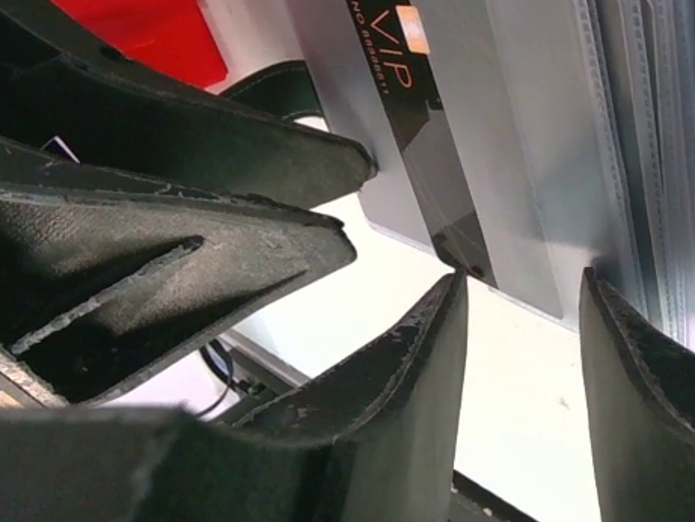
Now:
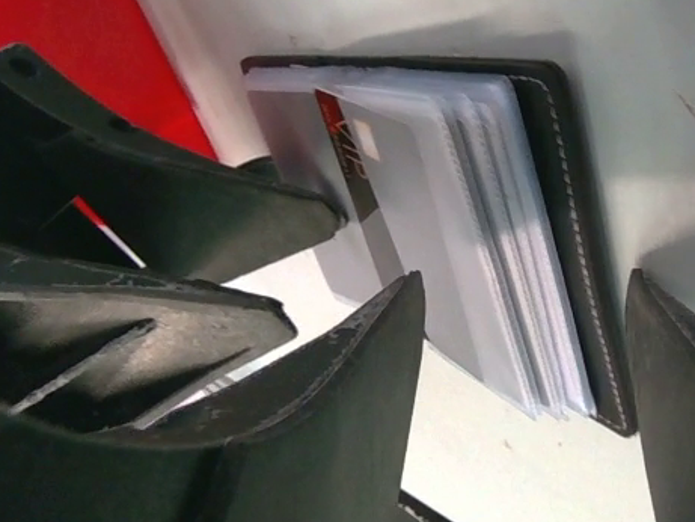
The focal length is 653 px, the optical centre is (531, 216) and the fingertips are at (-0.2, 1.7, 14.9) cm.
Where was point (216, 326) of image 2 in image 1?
[271, 246]
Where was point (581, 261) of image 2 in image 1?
out of view
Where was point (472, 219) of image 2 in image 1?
[602, 123]
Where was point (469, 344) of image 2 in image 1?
[553, 288]
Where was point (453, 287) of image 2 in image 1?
[536, 221]
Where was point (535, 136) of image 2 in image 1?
out of view
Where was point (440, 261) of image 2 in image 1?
[521, 188]
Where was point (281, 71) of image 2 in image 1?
out of view
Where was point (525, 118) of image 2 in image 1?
out of view
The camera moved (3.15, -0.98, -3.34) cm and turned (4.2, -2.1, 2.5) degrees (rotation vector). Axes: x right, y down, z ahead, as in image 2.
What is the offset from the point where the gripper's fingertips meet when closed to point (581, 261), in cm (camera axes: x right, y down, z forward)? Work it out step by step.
Match in image 1: out of view, so can't triangulate
Depth by eye ≈ 14.9 cm
Right of the camera = (x - centre x) · depth / focal length = (581 - 531) · 14.9 / 653 = 1.1 cm
Down from the camera = (y - centre y) · depth / focal length = (261 - 216) · 14.9 / 653 = 1.0 cm
From the fingertips = (right, down, depth) - fingertips = (1.1, 1.0, 14.9) - (-0.2, 1.7, 14.9) = (1.3, -0.7, 0.0) cm
Would closing now pinch that exact spot? yes
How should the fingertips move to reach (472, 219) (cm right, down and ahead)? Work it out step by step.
Match in image 1: (602, 123)
Lens distortion: small
Without the rotation = (602, 123) rotated by (-4.2, 2.1, -2.5) degrees = (623, 168)
Disparity in x = 623 - 472 = 151 px
Pixels from centre = 623 - 531 = 92 px
Depth = (focal length · move right - pixels from centre · move ahead) / disparity = (653 · 3.15 - 92 · (-3.34)) / 151 = (2056.95 - (-307.28)) / 151 = 2364.23 / 151 = 15.7 cm
Right of the camera = (x - centre x) · depth / focal length = (472 - 531) · 15.7 / 653 = -1.4 cm
Down from the camera = (y - centre y) · depth / focal length = (219 - 216) · 15.7 / 653 = 0.1 cm
From the fingertips = (right, down, depth) - fingertips = (-1.4, 0.1, 15.7) - (-0.2, 1.7, 14.9) = (-1.2, -1.6, 0.8) cm
Would closing now pinch that exact spot? no
